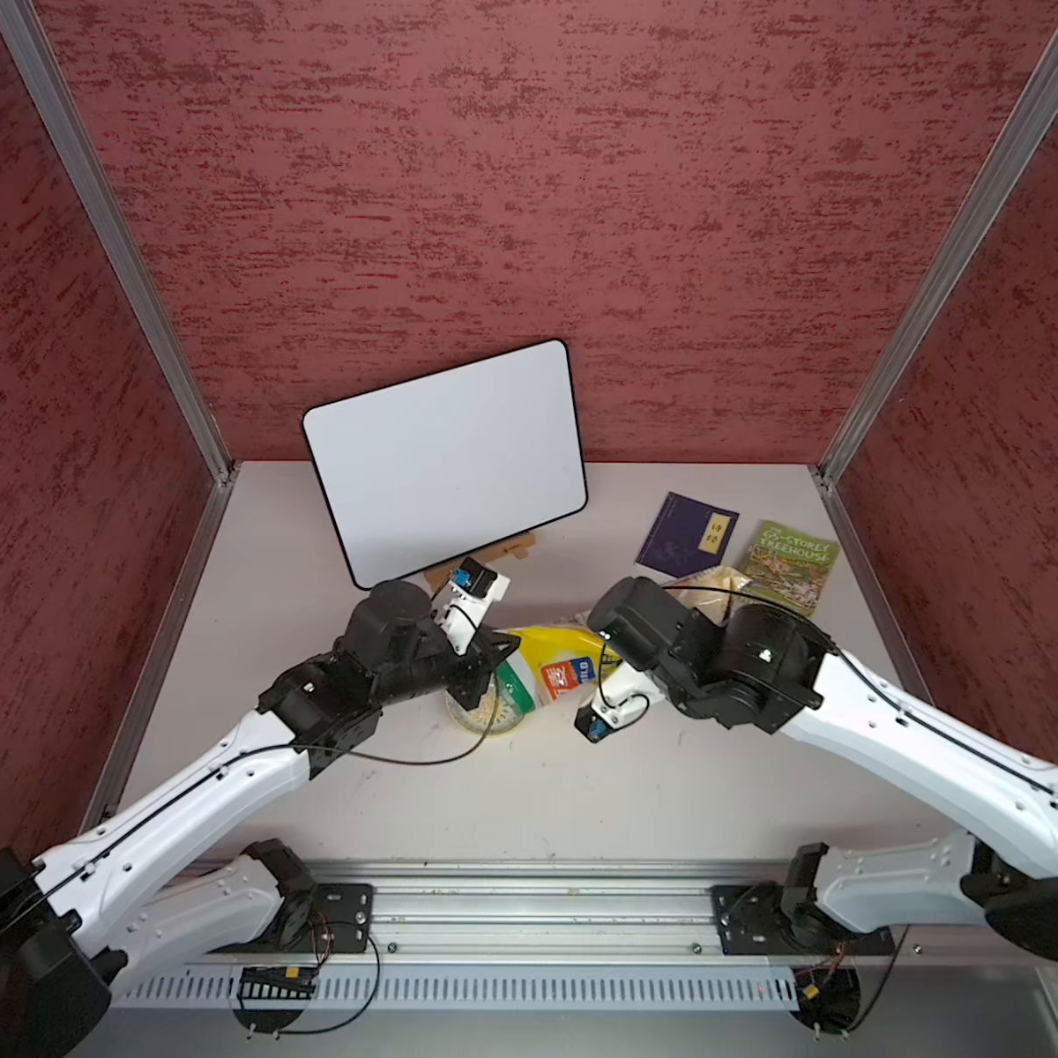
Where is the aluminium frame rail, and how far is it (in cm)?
(430, 896), 77.9 cm
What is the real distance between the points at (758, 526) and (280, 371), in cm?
88.1
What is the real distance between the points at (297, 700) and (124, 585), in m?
0.573
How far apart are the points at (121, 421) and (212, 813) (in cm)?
69.8
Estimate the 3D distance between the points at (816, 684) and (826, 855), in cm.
33.5
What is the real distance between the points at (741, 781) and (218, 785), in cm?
76.4
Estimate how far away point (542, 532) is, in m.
1.084
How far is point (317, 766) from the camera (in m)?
0.529
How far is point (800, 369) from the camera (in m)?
1.103
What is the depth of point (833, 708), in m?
0.435
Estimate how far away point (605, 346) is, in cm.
106.3
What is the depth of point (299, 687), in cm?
54.7
